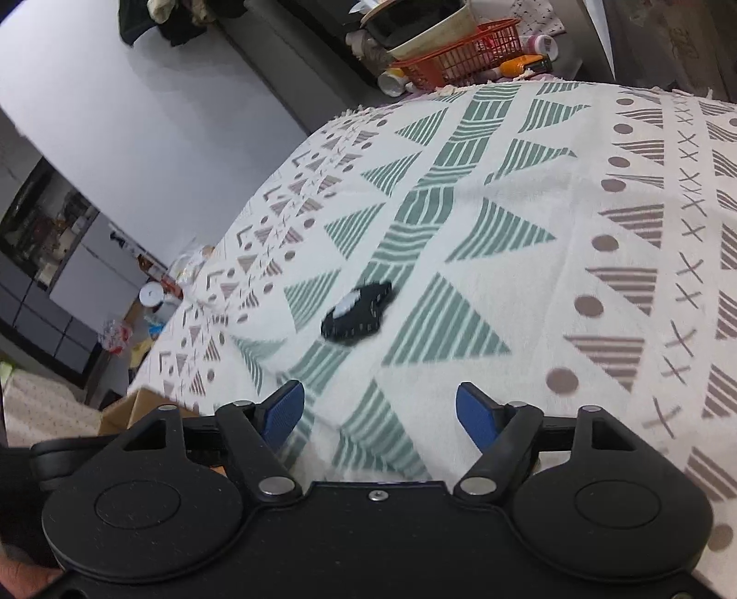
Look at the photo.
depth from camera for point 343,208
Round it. Around 38 cm
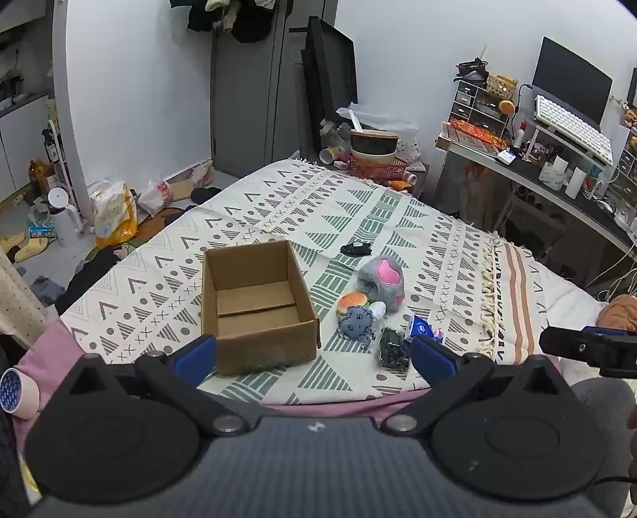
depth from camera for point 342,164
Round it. Around 108 cm
